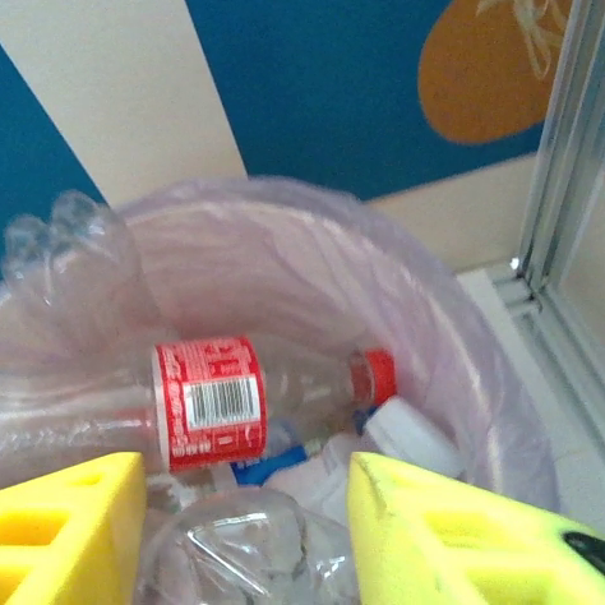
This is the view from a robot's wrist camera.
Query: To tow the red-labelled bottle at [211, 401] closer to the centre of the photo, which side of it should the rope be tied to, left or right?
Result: right
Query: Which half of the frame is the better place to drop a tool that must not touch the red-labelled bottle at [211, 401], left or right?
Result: right
